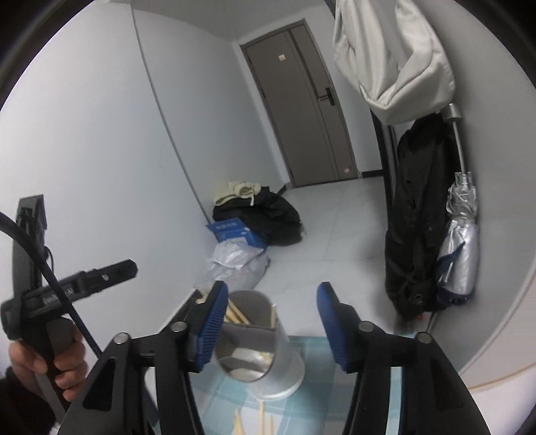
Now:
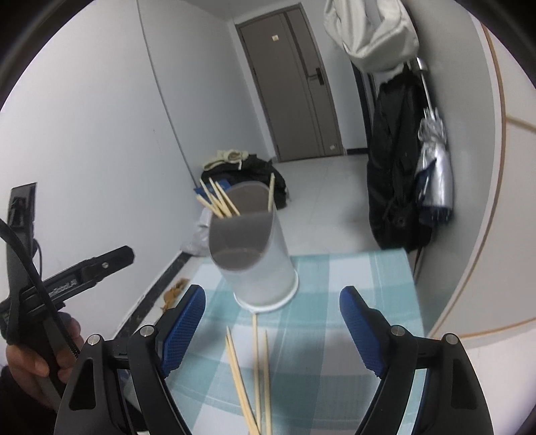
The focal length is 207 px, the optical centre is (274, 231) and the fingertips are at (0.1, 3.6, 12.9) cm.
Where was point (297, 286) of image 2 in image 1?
[303, 377]
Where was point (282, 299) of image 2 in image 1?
[288, 388]
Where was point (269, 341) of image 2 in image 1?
[274, 426]
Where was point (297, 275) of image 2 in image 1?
[305, 364]
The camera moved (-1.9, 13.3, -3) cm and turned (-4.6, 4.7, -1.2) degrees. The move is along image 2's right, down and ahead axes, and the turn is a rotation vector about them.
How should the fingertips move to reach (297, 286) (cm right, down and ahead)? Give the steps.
Match in image 1: (303, 377)
Lens distortion: too large to triangulate
Depth by eye ≈ 33.7 cm
Right of the camera ≈ 3.9 cm
Down from the camera ≈ 9.2 cm
From the fingertips = (right, down, depth) - fingertips = (3.9, 9.2, 33.7) - (0.1, 3.6, 12.9) = (3.8, 5.6, 20.8) cm
Is that point where the fingertips would close? no
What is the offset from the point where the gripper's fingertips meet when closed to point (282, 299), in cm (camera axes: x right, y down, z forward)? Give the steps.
Match in image 1: (288, 388)
Lens distortion: too large to triangulate
Depth by eye ≈ 31.5 cm
Right of the camera ≈ 1.3 cm
Down from the camera ≈ 10.7 cm
From the fingertips = (right, down, depth) - fingertips = (1.3, 10.7, 31.5) - (0.1, 3.6, 12.9) = (1.2, 7.1, 18.6) cm
Is that point where the fingertips would close? no
